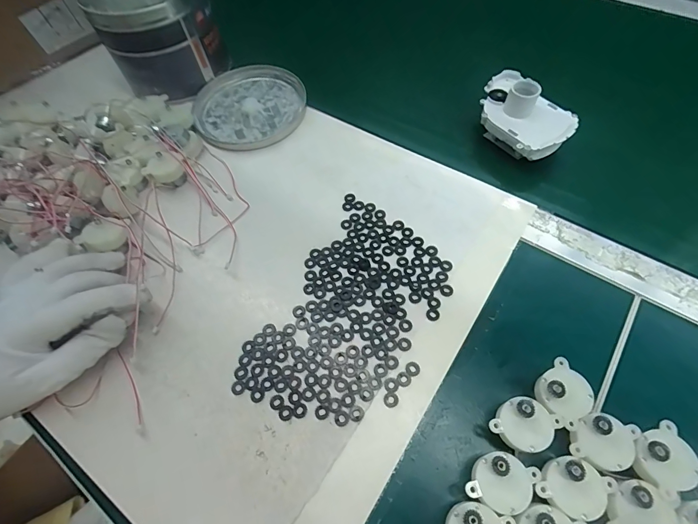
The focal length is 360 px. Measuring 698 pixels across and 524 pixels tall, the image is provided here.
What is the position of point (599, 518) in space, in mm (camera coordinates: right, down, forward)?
(141, 144, 205)

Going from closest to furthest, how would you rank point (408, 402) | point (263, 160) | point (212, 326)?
1. point (408, 402)
2. point (212, 326)
3. point (263, 160)

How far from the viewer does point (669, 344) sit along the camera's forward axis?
27.5 cm

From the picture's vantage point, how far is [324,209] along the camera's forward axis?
346 mm

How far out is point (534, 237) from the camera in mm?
325

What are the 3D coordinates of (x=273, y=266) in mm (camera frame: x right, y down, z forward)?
(-67, 4, 322)

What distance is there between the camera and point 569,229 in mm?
326

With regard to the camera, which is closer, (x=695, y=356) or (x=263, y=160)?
(x=695, y=356)

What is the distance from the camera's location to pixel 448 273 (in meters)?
0.311

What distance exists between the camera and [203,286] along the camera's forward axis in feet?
1.041

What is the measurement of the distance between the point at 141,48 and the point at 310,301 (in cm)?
31.4

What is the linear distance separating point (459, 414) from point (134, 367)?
0.808 feet

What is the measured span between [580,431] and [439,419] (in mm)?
86

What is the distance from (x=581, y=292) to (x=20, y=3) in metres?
0.639

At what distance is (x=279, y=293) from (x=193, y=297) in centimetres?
7.5

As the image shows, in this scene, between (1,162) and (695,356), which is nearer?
(695,356)

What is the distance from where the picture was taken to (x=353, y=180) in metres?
0.362

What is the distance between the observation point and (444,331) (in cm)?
28.7

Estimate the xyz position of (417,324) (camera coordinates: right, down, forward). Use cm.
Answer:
(5.5, 5.0, 29.2)

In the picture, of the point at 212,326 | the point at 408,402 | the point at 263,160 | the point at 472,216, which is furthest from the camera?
the point at 263,160

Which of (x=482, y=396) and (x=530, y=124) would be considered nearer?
(x=482, y=396)

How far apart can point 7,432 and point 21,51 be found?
1.459 ft

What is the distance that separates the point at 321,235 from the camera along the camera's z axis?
331 mm
